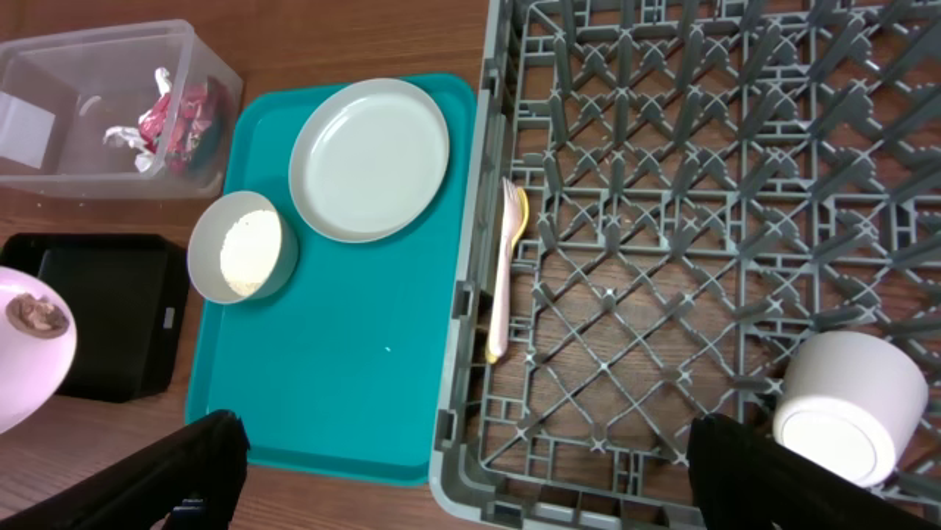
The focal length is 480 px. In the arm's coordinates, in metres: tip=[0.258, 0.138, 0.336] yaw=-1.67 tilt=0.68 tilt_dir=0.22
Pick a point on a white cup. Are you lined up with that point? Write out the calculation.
White cup: at (854, 402)
Spot straight below the gripper: (565, 383)
Offset right in the image ≈ 0.164 m
Offset up in the image ≈ -0.006 m
Image right, in the arm's axes = (cos(yaw), sin(yaw)) = (cos(-1.67), sin(-1.67)) = (-0.099, -0.995)
Image up, in the arm's axes = (-sin(yaw), cos(yaw)) = (0.995, -0.099)
Move = offset right × image right + offset up × image up = 0.164 × (-0.099, -0.995) + (-0.006) × (0.995, -0.099) = (-0.022, -0.163) m
Goal = tip + move = (0.258, 0.138) + (-0.022, -0.163) = (0.236, -0.025) m
Length of the move = √((-0.022)² + (-0.163)²) = 0.164 m
Lined up (within 0.02 m)? 0.164 ≥ 0.02, so no
